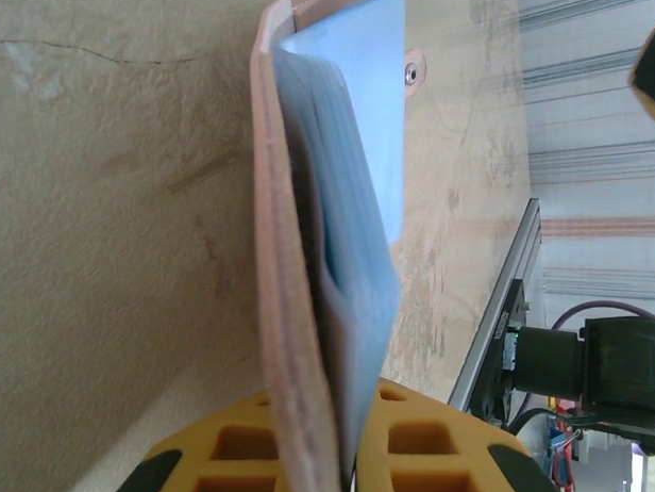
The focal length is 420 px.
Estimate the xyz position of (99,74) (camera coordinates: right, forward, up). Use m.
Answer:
(-0.049, 0.088, 0.037)

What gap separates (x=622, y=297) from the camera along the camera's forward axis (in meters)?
0.640

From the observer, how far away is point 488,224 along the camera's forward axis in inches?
14.69

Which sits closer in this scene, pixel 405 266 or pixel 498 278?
pixel 405 266

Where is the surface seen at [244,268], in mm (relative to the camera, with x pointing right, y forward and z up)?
(-25, 124, -7)

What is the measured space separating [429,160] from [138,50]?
187 millimetres

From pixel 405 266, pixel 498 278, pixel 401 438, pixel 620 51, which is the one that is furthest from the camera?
pixel 620 51

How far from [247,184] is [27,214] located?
5.9 centimetres

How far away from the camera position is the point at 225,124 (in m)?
0.118

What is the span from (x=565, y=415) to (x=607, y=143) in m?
0.382

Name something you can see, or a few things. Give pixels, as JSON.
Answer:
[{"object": "holder", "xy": [347, 207]}]

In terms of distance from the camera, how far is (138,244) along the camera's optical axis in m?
0.096

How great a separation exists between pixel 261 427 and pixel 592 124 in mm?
638

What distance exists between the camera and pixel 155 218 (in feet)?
0.328

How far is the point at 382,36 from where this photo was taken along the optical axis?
117mm

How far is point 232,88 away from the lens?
120 mm

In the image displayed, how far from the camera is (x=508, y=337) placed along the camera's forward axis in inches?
15.46

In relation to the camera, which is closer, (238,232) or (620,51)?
(238,232)
